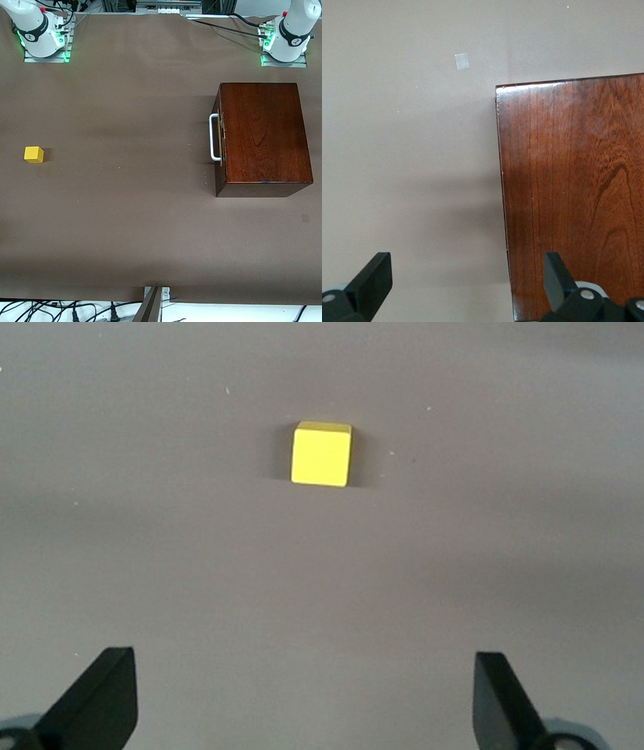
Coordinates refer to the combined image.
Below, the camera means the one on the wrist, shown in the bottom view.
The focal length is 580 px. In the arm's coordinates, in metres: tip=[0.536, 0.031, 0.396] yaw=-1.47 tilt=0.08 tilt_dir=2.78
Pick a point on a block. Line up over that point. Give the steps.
Block: at (322, 455)
Where the gripper would land: (346, 450)
Gap right in the image: about -0.021 m
Gap up in the image: about -0.004 m
Image right, in the arm's axes = (cos(yaw), sin(yaw)) = (cos(-1.47), sin(-1.47)) = (0.101, -0.995)
Image up, in the arm's axes = (-sin(yaw), cos(yaw)) = (0.995, 0.101)
Move = gap right * image right + gap up * image up = -0.021 * (0.101, -0.995) + (-0.004) * (0.995, 0.101) = (-0.006, 0.020) m
New position = tip + move = (0.536, 0.031) + (-0.006, 0.020) = (0.530, 0.051) m
Distance to move = sqrt((-0.006)^2 + 0.020^2) = 0.021 m
Lined up to begin with (within 0.02 m)? 0.021 >= 0.02, so no
